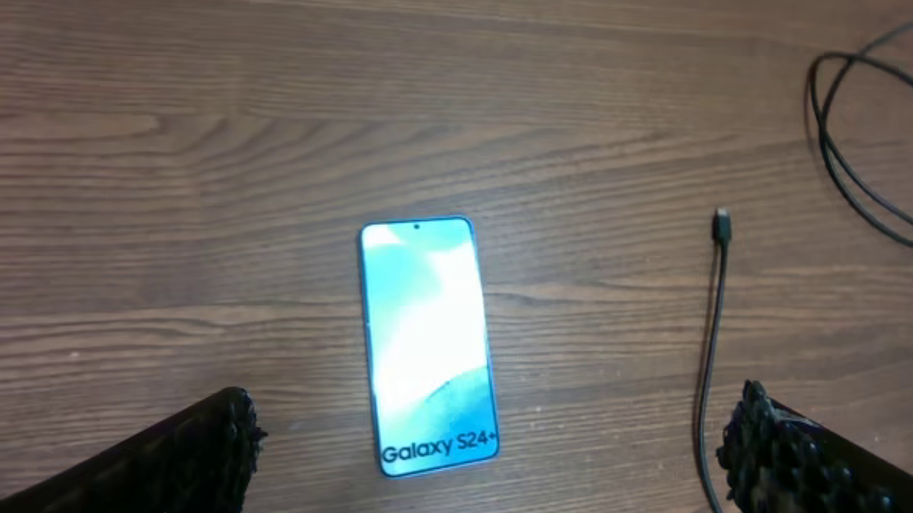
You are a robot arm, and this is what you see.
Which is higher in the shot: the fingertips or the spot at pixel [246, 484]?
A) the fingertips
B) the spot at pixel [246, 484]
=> A
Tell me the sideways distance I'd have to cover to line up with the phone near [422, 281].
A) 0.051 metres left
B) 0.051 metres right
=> A
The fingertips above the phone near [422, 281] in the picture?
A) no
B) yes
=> A
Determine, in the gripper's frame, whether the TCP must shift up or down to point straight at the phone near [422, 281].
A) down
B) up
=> A
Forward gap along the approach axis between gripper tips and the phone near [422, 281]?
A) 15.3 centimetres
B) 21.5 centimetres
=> B
